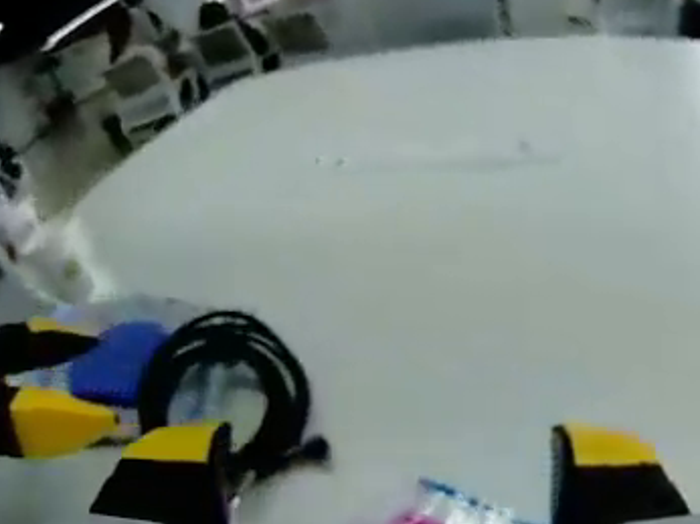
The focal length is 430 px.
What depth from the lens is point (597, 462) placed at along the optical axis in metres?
0.079

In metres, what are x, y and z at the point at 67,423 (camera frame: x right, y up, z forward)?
(-0.100, -0.057, 0.119)

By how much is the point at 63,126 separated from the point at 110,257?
5355mm

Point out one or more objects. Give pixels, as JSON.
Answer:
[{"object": "cable", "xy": [223, 365]}]

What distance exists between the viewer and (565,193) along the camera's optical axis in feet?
1.047

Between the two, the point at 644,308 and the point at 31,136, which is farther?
the point at 31,136

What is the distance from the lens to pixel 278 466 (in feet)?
0.641

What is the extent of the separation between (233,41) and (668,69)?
8.574 feet

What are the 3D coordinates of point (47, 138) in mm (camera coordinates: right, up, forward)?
(-3711, 1421, 4116)

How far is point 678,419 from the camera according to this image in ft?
0.506

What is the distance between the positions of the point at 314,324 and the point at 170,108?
273.5 centimetres

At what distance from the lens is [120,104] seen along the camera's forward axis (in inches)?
99.02

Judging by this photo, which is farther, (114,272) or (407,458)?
(114,272)

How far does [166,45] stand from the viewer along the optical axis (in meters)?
2.756

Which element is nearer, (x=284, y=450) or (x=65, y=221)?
(x=284, y=450)

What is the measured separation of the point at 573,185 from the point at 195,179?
46.1cm

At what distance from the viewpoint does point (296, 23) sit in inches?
83.86

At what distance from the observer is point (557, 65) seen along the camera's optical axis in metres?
0.592
